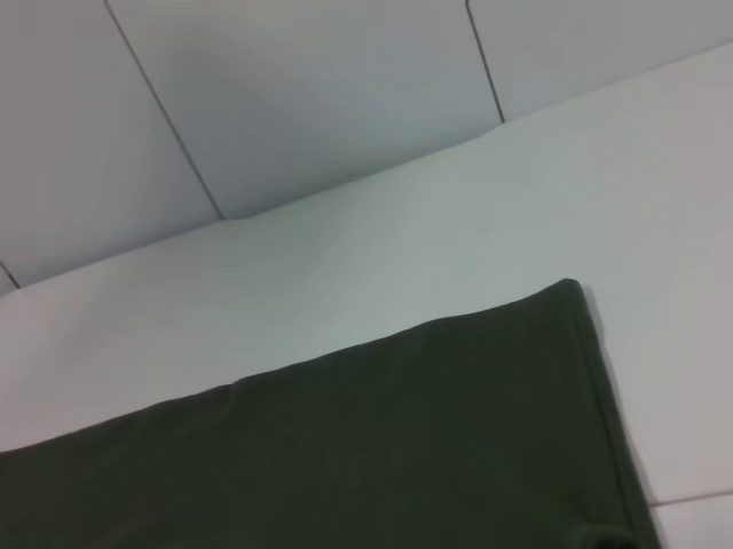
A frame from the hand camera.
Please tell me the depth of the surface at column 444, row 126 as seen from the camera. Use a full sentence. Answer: The depth at the surface at column 444, row 126 is 81.8cm.
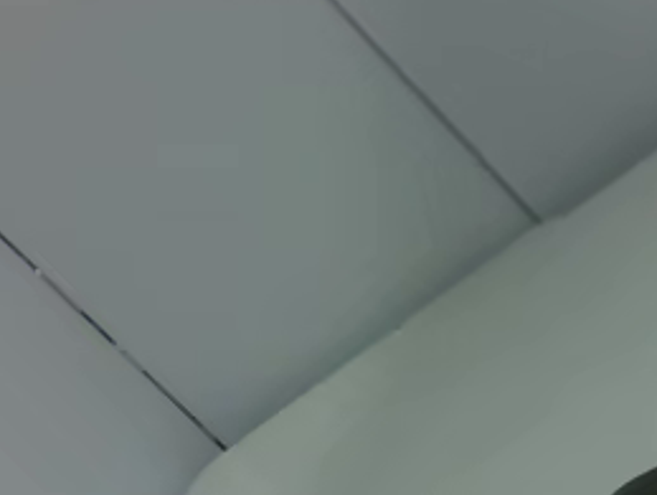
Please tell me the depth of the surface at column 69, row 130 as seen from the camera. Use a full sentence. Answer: The depth at the surface at column 69, row 130 is 114.6cm.
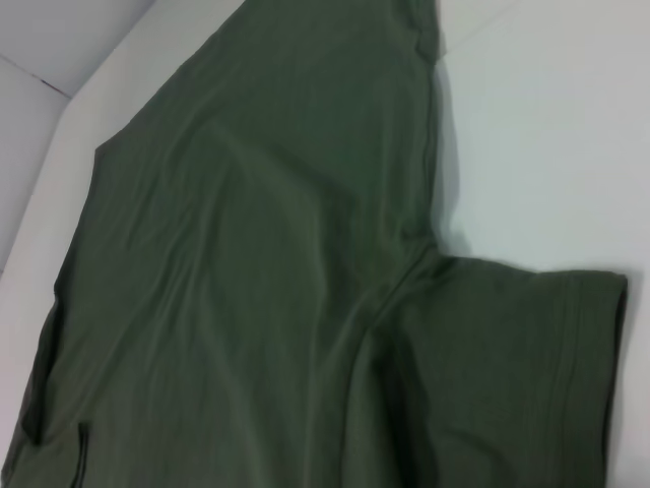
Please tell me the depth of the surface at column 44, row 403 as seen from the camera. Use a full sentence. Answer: The depth at the surface at column 44, row 403 is 57.0cm.
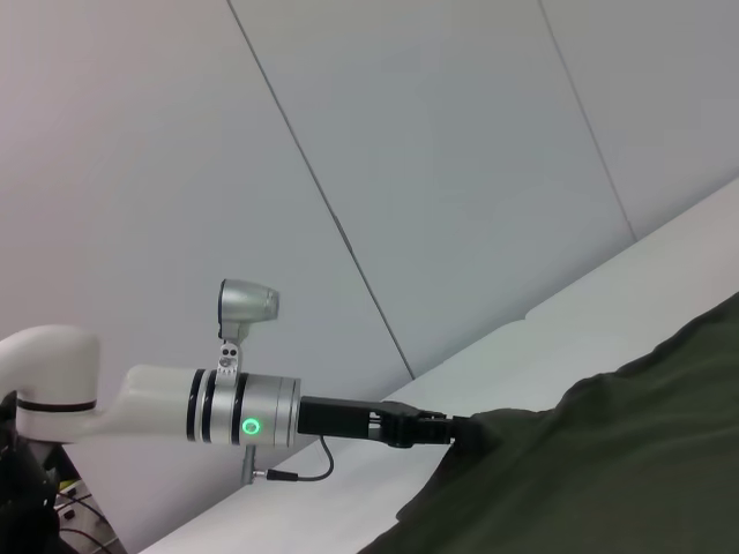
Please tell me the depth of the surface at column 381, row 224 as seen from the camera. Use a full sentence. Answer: The depth at the surface at column 381, row 224 is 88.4cm.
